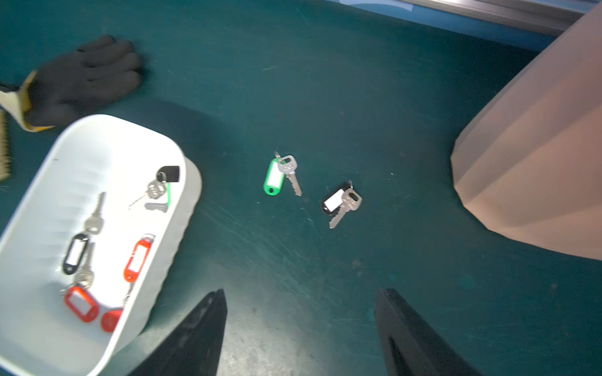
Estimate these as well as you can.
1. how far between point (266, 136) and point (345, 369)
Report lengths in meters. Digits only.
0.286
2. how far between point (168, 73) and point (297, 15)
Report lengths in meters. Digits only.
0.220
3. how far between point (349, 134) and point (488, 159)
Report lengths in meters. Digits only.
0.153
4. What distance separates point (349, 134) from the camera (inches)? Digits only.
12.2
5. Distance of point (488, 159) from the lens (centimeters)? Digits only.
21.6
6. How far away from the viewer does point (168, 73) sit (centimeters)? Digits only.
33.5
